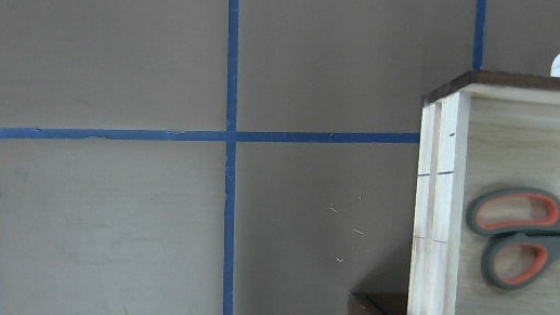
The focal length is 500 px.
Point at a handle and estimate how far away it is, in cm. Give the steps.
Pixel: (512, 210)
Edges: (516, 188), (516, 232)
Size in pixels = 232 − 188 = 44 px
Physical size ≈ 3.4 cm
Depth = focal length × physical size ÷ size in pixels = 500 × 3.4 ÷ 44 = 38.6 cm
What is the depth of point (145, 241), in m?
0.51
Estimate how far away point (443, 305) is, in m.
0.37
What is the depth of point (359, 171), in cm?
50.5
